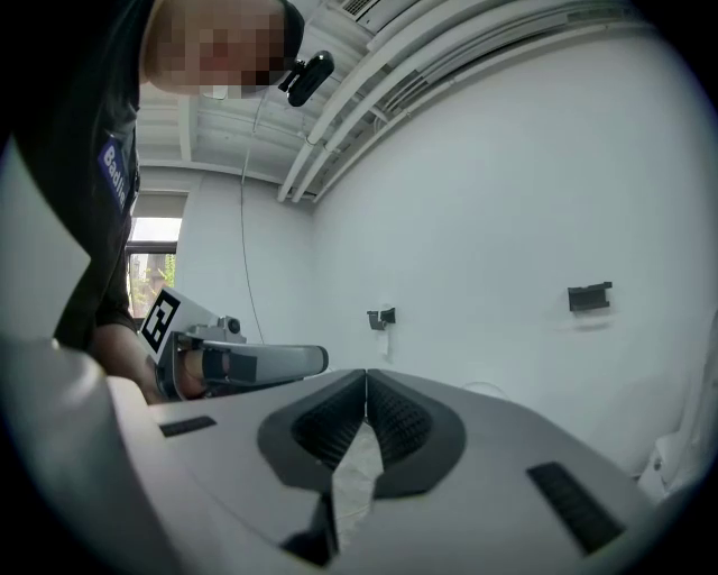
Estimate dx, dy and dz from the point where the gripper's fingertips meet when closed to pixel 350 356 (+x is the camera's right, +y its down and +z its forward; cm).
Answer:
(-10.1, 62.0, 139.5)

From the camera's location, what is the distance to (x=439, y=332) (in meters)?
0.892

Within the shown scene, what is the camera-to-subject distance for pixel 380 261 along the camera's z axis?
1.239 m

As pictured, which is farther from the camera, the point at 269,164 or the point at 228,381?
the point at 269,164

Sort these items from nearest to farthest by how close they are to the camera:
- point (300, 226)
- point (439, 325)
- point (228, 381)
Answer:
point (228, 381)
point (439, 325)
point (300, 226)

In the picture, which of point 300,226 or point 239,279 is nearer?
point 239,279

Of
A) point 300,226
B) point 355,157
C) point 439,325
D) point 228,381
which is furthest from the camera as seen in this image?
point 300,226

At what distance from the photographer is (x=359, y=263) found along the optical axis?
1423mm

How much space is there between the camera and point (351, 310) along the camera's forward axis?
1495 mm

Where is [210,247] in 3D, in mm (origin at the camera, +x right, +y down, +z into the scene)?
(-1565, -378, 1382)

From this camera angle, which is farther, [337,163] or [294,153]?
[337,163]

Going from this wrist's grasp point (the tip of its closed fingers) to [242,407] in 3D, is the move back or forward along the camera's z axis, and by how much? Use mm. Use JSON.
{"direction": "back", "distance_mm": 55}

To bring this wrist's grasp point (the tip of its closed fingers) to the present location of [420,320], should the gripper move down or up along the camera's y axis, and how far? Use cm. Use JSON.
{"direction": "down", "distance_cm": 16.9}

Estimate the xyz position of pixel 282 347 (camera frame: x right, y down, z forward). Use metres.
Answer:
(-0.065, 0.051, 0.125)

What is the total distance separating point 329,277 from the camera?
1797 mm

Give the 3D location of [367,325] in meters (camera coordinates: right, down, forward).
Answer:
(0.042, 0.329, 1.341)

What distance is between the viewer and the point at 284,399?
63mm

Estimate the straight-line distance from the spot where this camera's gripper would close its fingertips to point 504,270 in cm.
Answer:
85.9

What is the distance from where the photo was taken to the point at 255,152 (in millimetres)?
1418

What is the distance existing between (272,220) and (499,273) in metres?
2.206

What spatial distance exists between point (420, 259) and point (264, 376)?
1006 millimetres

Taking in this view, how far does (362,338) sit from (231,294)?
137.0 centimetres

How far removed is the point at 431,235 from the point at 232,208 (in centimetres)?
207.0

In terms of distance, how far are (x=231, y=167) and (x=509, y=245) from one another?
2.527m

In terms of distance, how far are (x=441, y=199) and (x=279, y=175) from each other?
1833 mm

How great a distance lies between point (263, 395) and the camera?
0.206ft

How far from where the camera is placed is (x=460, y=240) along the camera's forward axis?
0.808 metres
